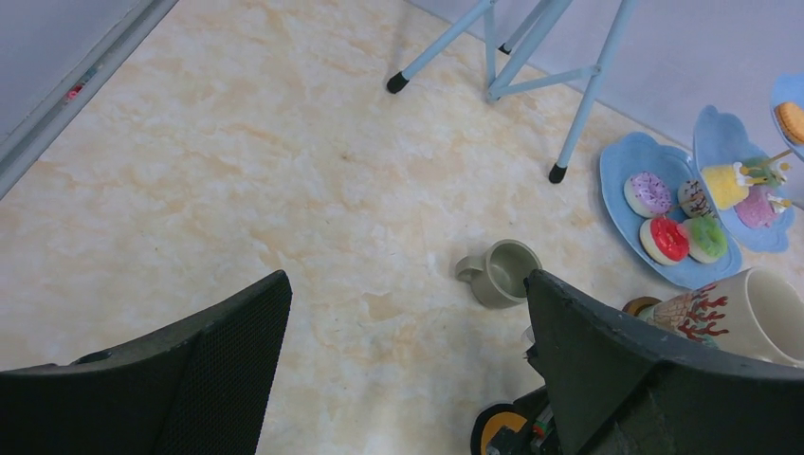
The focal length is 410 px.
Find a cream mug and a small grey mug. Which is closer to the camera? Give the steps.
Cream mug: at (740, 315), depth ≈ 37.5 cm
Small grey mug: at (512, 265), depth ≈ 44.5 cm
Comparison: 37.5 < 44.5
Closer: cream mug
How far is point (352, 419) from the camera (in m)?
0.350
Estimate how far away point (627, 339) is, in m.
0.085
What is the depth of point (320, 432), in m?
0.338
